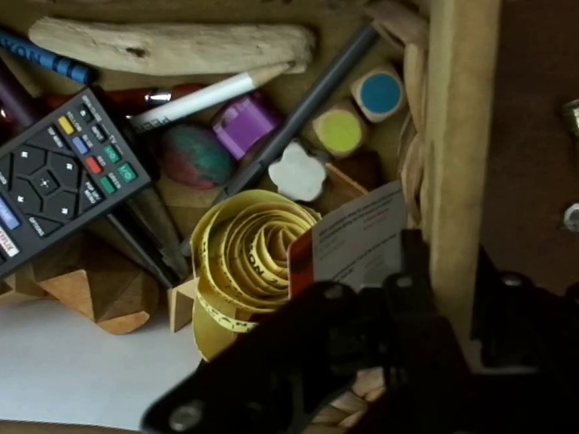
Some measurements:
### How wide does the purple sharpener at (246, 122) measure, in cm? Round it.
I'd say 3 cm.

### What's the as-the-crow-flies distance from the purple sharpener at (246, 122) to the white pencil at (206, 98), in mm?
Straight line: 19 mm.

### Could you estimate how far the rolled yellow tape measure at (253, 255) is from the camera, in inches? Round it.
It's 8 in away.

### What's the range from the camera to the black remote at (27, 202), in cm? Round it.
It's roughly 21 cm from the lens.

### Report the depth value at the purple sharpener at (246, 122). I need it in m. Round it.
Estimated at 0.21 m.

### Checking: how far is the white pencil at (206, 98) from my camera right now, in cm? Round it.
Estimated at 21 cm.

